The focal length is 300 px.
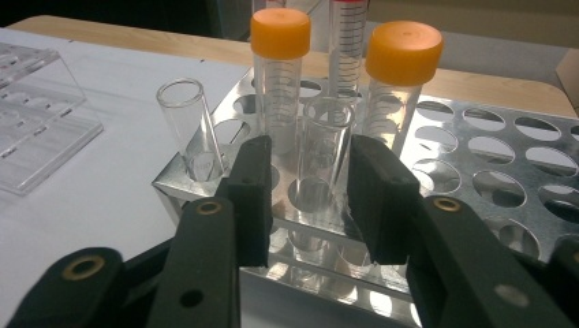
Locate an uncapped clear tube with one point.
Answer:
(321,153)

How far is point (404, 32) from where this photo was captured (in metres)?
0.088

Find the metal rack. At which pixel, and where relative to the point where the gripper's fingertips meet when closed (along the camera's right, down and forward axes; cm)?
(478,198), offset (6.3, 0.7, 0.0)

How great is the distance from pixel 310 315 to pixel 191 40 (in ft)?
1.375

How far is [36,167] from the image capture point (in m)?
0.221

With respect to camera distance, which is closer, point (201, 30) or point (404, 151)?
point (404, 151)

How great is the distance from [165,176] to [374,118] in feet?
0.287

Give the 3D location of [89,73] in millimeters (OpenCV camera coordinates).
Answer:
(-227, -103, 334)

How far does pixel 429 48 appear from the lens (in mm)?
82

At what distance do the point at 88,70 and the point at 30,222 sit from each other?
8.37 inches

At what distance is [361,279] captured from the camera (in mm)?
108

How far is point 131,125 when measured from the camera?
268 millimetres

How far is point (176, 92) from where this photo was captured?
104 millimetres

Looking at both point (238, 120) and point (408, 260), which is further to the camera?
point (238, 120)

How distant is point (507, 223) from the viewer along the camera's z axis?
0.105 m

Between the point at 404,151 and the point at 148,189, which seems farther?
the point at 148,189

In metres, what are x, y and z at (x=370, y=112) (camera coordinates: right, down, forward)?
(0.025, -0.016, 0.091)

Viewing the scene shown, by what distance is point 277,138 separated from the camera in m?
0.117

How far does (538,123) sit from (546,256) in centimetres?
9.4
